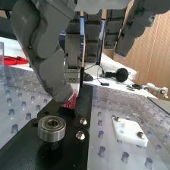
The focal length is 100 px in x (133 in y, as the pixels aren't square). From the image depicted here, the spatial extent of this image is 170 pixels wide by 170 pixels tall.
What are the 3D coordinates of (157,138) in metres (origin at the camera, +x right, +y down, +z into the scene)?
(0.101, 0.057, 0.146)

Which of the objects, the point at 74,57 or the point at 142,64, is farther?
the point at 142,64

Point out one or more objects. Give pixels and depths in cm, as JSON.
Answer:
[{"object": "round metal bearing", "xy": [52, 128], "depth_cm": 8.5}, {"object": "black plate", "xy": [28, 146], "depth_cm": 8.8}, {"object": "white bracket", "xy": [130, 131], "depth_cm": 13.4}]

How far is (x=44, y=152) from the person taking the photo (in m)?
0.085

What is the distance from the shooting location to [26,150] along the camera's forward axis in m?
0.084

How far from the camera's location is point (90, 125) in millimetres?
145

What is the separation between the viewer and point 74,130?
116mm

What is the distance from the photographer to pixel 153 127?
17.0 cm

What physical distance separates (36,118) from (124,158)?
102 mm

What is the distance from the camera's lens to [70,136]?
10.8 cm

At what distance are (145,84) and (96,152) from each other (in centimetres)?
280.4

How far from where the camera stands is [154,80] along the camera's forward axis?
8.306 feet

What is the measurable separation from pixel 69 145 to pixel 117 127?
0.072 meters

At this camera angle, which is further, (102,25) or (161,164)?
(102,25)

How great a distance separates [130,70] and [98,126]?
102.5cm

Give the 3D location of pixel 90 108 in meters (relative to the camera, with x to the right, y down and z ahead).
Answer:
(0.008, 0.029, 0.173)

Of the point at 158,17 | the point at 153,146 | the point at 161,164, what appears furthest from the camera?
the point at 158,17

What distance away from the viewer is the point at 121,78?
3.025ft
